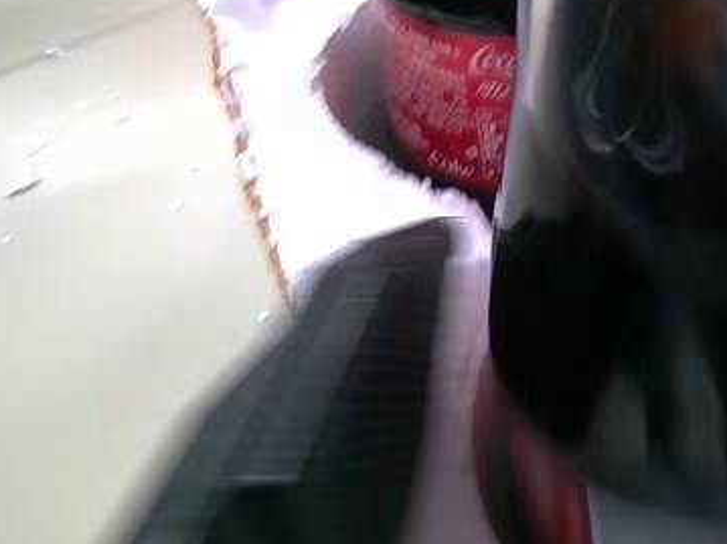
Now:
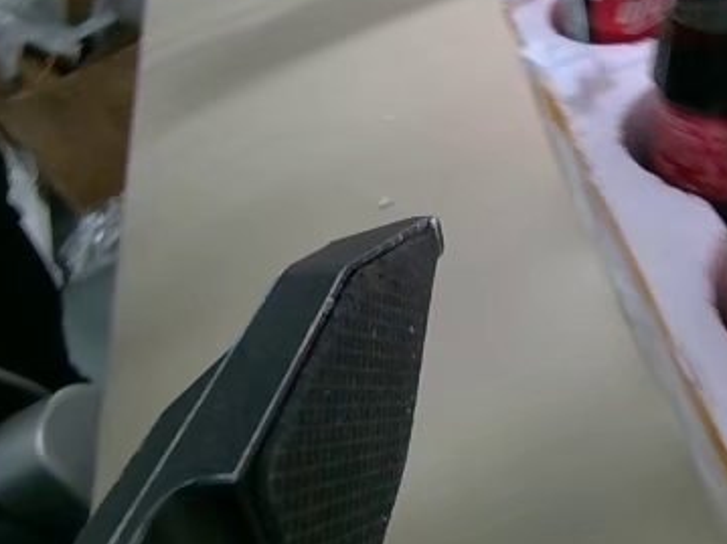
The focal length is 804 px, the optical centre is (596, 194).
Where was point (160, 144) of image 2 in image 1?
out of view
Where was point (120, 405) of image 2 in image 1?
out of view
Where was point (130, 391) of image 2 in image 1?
out of view
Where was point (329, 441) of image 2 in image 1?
on the gripper
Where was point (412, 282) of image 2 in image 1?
on the gripper
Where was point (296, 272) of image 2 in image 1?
on the gripper
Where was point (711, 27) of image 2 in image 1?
out of view
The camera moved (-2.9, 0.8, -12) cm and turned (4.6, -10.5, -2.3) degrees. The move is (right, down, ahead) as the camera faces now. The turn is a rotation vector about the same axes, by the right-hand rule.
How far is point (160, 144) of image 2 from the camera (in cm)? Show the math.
In image 1: out of view, so can't triangulate
Depth: about 46.8 cm
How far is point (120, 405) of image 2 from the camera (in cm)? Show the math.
In image 1: out of view, so can't triangulate
Depth: about 34.1 cm
